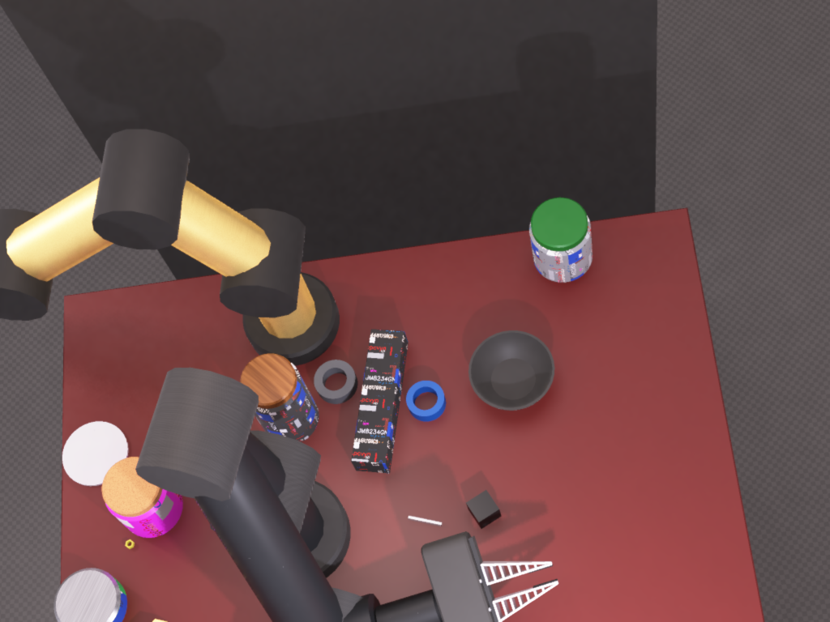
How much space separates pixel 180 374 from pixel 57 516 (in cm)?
140.5

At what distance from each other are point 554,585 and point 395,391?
33.4cm

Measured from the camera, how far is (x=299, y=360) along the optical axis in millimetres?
1998

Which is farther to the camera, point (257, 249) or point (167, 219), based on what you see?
point (257, 249)

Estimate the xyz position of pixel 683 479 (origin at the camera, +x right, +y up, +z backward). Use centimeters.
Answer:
(32.9, -20.6, -188.0)

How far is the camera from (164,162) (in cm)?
169.6

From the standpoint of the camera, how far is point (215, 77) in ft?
7.336

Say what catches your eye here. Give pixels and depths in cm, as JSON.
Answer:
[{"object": "jar", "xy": [281, 397], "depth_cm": 184.4}, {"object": "box", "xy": [379, 401], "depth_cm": 193.7}]

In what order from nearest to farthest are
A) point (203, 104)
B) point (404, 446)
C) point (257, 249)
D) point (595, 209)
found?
point (257, 249) < point (404, 446) < point (203, 104) < point (595, 209)

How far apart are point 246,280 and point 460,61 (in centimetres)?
61.0

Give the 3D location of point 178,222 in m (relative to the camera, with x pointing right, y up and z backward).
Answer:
(-0.263, 0.099, -1.709)

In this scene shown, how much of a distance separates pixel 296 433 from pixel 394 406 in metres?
0.129

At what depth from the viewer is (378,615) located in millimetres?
1783

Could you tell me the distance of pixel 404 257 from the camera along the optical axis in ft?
6.756

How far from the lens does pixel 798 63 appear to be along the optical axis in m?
3.072

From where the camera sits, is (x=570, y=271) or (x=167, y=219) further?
(x=570, y=271)

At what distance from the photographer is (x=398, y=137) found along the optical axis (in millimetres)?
2429

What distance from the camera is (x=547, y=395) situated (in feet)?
6.396
